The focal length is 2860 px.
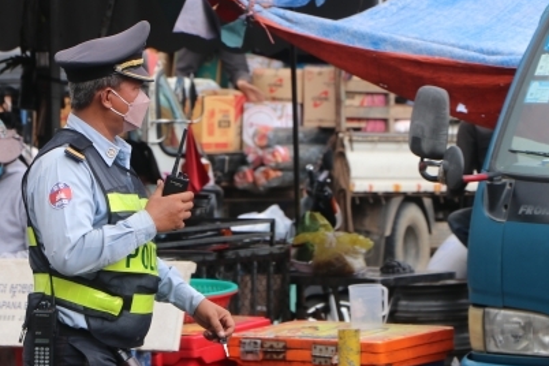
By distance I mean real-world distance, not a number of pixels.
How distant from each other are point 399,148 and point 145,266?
2076 centimetres

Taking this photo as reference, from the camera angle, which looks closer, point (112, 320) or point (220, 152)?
point (112, 320)

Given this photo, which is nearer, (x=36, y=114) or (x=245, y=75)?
(x=36, y=114)

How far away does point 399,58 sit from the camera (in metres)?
16.1

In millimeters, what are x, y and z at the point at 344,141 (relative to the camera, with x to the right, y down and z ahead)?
(737, -437, 30023)

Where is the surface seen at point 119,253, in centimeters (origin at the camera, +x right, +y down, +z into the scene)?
(-49, 22, 897)

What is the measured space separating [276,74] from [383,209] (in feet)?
7.49

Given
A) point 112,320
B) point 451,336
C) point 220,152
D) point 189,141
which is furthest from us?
point 220,152

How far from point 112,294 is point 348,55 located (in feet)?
23.3

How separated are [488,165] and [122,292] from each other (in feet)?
10.3

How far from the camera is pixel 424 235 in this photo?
30.7 meters

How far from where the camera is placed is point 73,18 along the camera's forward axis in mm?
23365

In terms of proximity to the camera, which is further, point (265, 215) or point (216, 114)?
point (216, 114)

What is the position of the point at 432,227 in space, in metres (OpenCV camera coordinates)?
(1.71, 0.48, 31.18)

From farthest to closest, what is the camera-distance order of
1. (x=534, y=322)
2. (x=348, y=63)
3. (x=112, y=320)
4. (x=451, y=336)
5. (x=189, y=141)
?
(x=189, y=141)
(x=348, y=63)
(x=451, y=336)
(x=534, y=322)
(x=112, y=320)

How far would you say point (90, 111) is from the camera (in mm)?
9556

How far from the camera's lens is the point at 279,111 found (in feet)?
97.3

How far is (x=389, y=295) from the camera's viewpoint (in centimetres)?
1612

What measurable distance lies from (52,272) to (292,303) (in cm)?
1021

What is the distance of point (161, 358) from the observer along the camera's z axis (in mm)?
13271

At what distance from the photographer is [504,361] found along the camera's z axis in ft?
37.8

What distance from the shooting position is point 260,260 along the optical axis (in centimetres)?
1731

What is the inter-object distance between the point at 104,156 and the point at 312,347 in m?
3.38
